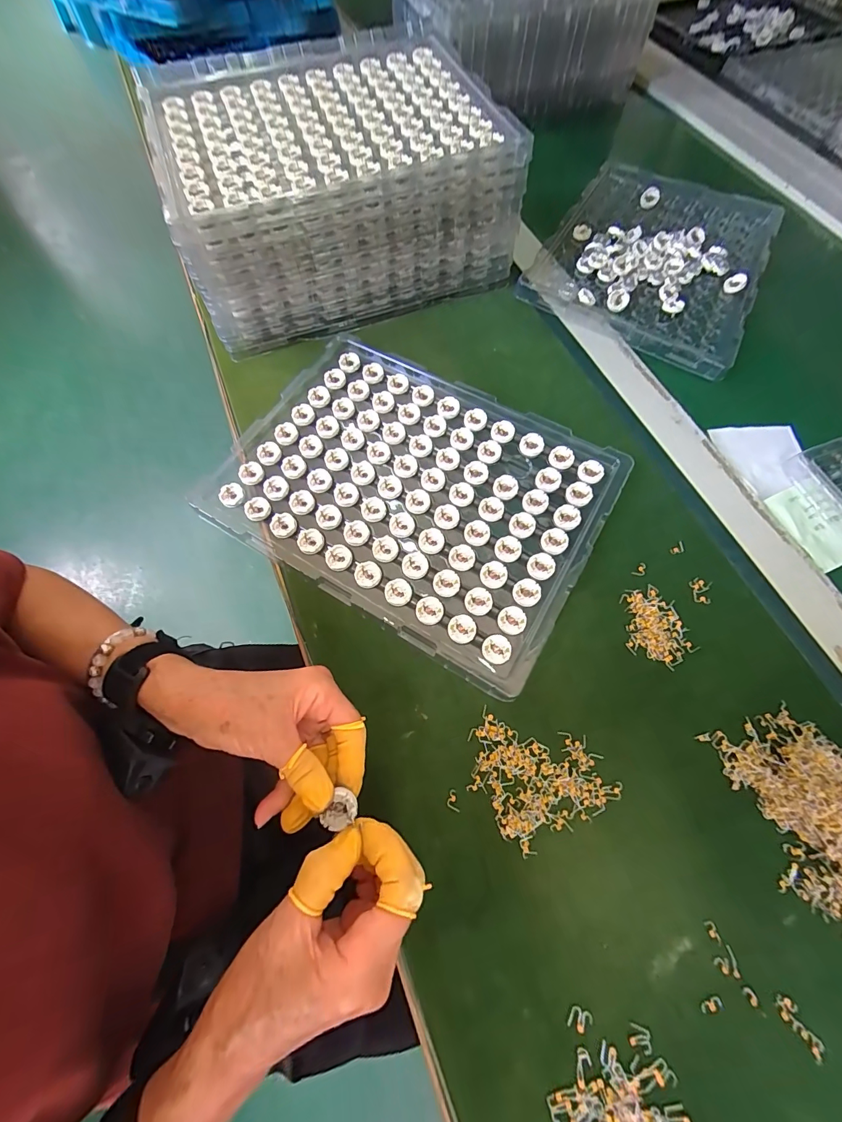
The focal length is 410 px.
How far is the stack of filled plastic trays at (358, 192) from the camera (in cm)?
46.9
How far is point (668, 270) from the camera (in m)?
0.518
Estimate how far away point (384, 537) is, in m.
0.378
